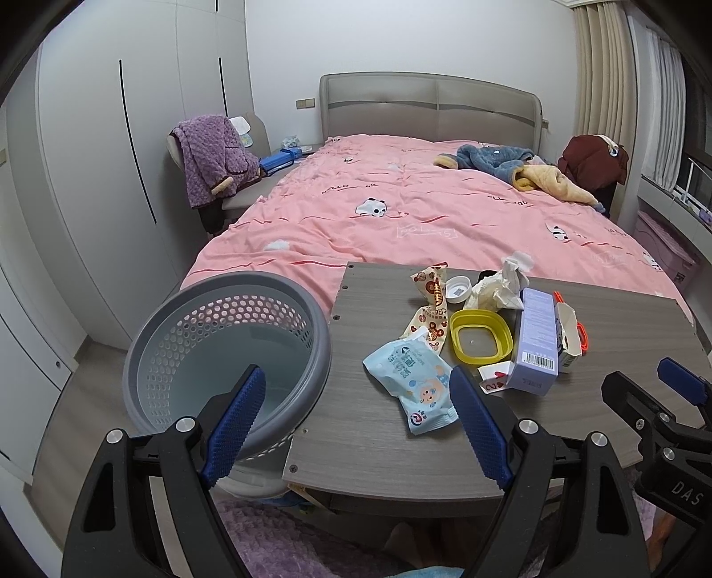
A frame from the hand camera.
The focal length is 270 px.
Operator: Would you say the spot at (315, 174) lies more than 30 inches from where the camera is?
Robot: yes
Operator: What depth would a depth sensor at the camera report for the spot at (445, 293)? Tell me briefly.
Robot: Somewhere near 12.6 inches.
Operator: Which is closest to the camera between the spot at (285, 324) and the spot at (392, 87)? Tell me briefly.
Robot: The spot at (285, 324).
